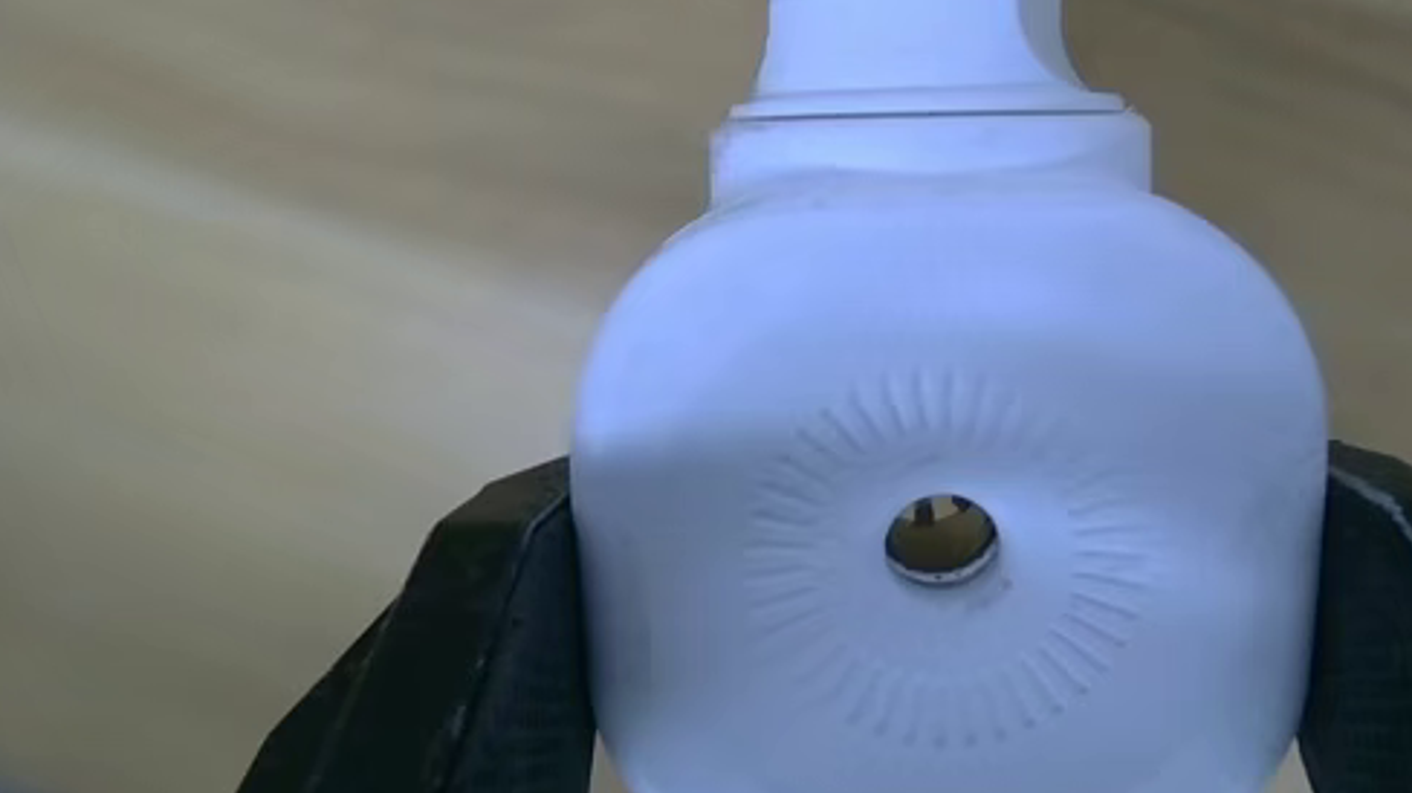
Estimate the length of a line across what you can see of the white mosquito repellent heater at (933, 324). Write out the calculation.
Actual size: about 5.1 cm
Endpoints: (619, 295), (1313, 360)
Size in pixels = sqrt((1313 - 619)^2 + (360 - 295)^2) = 697 px
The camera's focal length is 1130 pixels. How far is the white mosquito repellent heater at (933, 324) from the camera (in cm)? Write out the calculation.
Distance from the camera = focal length * actual size / size in pixels = 1130 * 5.1 / 697 = 8.3 cm
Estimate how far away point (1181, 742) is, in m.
0.084
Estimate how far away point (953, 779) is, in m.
0.086
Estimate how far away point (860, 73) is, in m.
0.084
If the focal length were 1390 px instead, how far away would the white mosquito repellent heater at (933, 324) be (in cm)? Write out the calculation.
Distance from the camera = focal length * actual size / size in pixels = 1390 * 5.1 / 697 = 10.2 cm
